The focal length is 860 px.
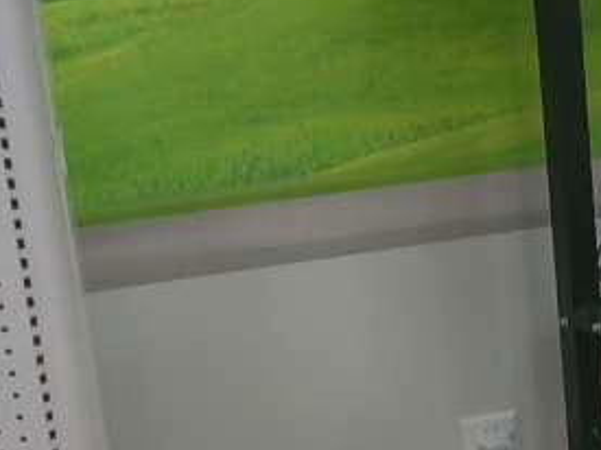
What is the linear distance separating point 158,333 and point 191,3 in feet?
1.387

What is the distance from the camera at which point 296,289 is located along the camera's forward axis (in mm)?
1152

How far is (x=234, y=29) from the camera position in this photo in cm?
113.3

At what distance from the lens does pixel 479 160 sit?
3.933 ft

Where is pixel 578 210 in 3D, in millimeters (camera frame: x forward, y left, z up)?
(1079, -342, 15)

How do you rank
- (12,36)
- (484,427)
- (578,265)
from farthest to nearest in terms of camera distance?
(484,427) → (578,265) → (12,36)

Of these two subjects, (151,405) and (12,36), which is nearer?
(12,36)

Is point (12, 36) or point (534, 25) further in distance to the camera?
point (534, 25)

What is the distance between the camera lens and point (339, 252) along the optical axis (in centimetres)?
116.3

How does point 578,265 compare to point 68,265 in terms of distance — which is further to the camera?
point 578,265

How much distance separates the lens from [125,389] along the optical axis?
111.0cm

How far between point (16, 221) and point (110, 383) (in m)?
0.551

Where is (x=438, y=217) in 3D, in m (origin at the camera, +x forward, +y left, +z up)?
(1.188, -0.187, 0.008)

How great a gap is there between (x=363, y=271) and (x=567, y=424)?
33.5 centimetres

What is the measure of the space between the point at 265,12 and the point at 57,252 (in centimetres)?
62.3

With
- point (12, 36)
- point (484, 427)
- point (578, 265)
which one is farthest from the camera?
point (484, 427)

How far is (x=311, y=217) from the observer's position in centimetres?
115.5

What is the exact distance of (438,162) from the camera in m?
1.188

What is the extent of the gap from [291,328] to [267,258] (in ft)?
0.327

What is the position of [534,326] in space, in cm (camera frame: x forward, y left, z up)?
(121.9, -33.1, -14.6)

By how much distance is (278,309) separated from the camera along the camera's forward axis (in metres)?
1.148

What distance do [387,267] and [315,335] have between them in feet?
0.442

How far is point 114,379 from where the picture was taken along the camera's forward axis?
110.0 cm
